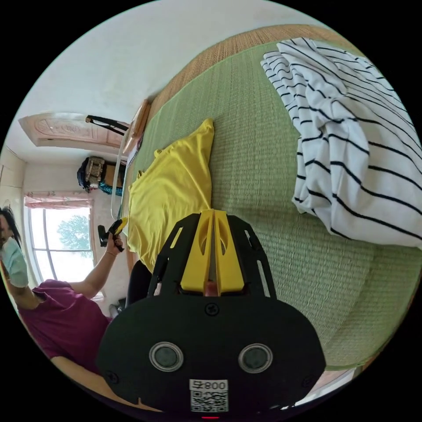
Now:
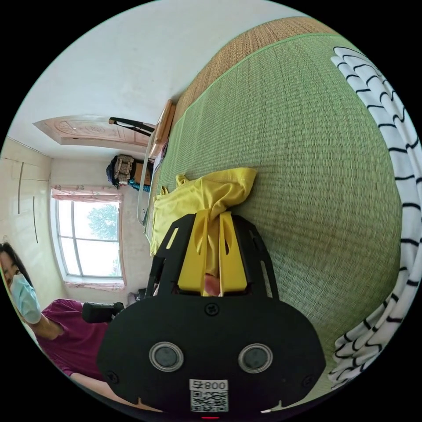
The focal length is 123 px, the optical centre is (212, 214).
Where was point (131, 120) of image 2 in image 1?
[107, 118]
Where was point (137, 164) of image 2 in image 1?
[107, 166]
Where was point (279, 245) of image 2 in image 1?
[228, 161]
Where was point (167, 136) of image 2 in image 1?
[142, 130]
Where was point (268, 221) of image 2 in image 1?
[220, 152]
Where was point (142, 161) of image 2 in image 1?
[113, 162]
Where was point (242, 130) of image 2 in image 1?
[204, 112]
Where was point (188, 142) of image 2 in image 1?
[164, 129]
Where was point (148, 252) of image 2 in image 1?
[123, 259]
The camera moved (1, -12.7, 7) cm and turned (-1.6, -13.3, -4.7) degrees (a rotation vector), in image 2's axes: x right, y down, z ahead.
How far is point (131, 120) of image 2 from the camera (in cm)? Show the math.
Match in image 1: (107, 118)
Lens distortion: too large to triangulate
Depth by eye ~ 78.5 cm
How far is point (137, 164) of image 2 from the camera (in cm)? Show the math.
Match in image 1: (107, 166)
Lens distortion: too large to triangulate
Depth by eye ~ 196.0 cm
